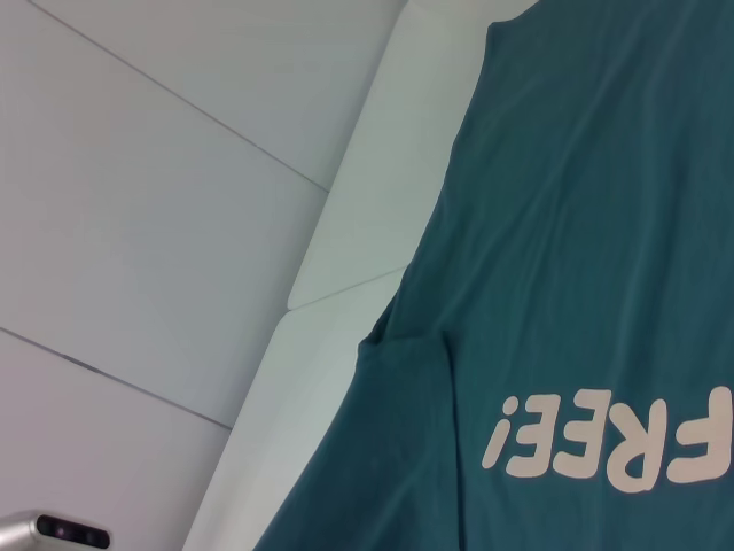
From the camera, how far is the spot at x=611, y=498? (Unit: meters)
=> 0.368 meters
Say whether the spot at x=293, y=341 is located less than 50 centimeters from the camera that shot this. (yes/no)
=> No
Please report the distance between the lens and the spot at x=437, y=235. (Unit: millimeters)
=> 667 millimeters
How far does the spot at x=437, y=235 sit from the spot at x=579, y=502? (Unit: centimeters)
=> 33.1 centimeters
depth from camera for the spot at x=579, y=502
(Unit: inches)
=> 15.1 inches
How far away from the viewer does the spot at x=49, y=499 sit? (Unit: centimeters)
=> 81.9 centimeters
